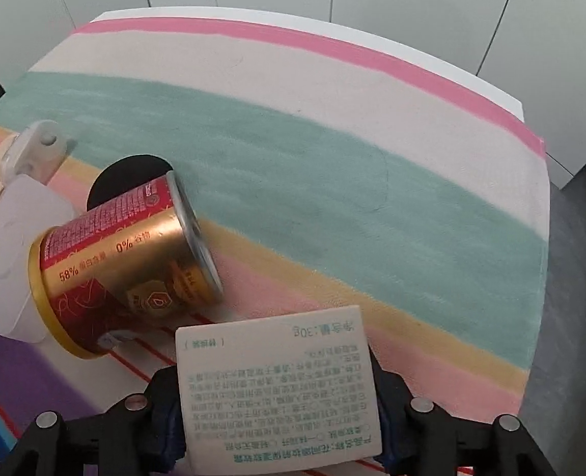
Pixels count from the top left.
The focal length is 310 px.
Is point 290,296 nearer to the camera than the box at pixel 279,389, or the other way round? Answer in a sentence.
Of the box at pixel 279,389 and point 290,296, the shallower in depth is the box at pixel 279,389.
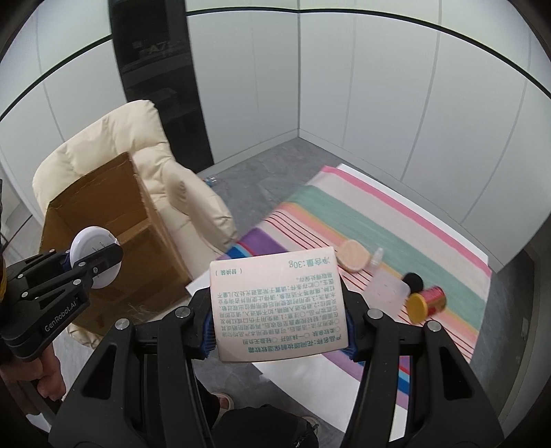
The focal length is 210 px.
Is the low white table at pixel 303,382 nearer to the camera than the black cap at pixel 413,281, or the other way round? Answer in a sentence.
Of the black cap at pixel 413,281 and the low white table at pixel 303,382, the shallower in depth is the low white table.
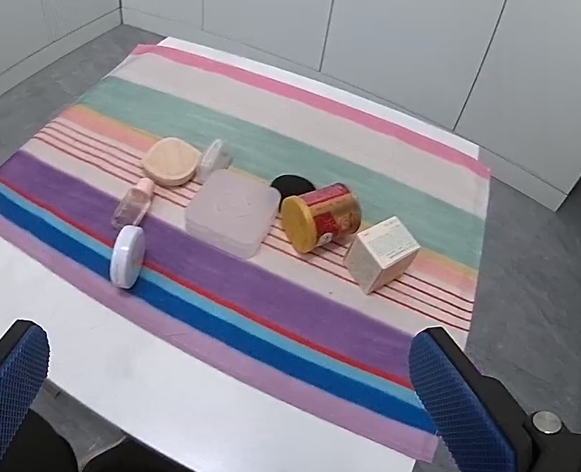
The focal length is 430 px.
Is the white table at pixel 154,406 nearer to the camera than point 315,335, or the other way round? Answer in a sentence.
Of point 315,335 and the white table at pixel 154,406, the shallower in depth is the white table at pixel 154,406.
